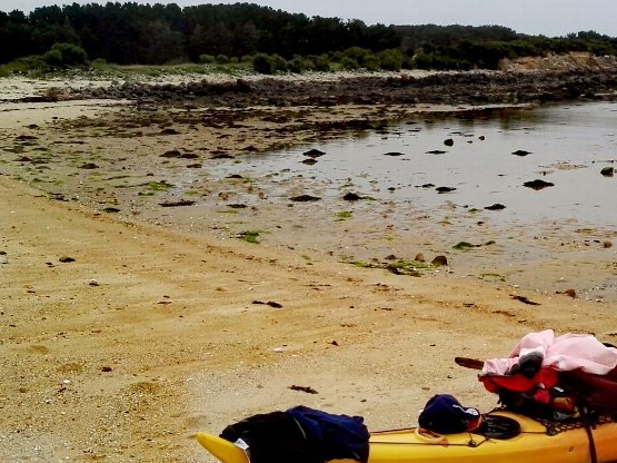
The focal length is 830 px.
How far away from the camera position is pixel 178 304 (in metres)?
7.79

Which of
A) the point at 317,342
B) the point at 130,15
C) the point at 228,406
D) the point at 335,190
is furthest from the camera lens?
the point at 130,15

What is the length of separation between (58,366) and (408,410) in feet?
8.54

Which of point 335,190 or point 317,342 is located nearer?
point 317,342

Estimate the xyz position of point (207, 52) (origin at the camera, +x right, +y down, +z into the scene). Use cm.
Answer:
(-671, -1198, 5755)

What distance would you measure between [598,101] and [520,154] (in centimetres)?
1905

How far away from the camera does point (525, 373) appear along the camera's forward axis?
478 cm

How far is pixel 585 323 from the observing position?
23.9 feet

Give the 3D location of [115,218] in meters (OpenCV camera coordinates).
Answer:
(-2.71, -0.17, 12.04)

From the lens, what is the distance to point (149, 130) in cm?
2325

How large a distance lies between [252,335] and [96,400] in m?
1.62

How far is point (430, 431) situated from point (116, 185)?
1149 centimetres

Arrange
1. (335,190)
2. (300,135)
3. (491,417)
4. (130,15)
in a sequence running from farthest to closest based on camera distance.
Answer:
(130,15), (300,135), (335,190), (491,417)

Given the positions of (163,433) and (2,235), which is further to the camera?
(2,235)

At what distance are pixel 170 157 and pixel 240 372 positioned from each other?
12747 mm

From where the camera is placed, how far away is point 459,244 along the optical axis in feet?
35.3

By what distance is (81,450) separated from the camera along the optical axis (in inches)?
195

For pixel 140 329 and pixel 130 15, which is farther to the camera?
pixel 130 15

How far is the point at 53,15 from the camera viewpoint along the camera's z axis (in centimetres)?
6774

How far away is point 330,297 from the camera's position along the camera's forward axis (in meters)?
8.11

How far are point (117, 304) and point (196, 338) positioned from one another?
121cm

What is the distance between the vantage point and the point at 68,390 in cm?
580

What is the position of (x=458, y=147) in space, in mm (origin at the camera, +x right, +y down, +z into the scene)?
(3764, -2091, 20616)
